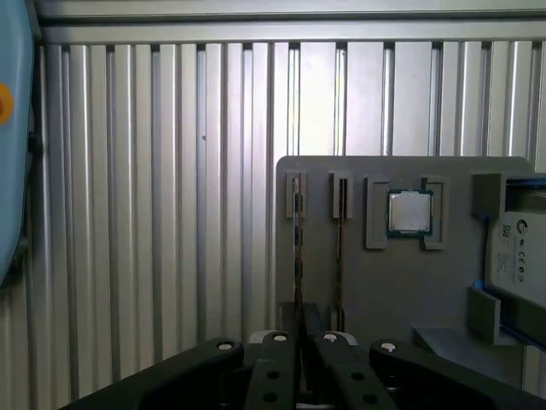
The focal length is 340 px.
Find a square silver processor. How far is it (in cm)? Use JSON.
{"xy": [408, 205], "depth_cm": 26.5}
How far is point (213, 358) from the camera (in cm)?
9.9
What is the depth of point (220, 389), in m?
0.102
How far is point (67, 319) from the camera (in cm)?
30.2
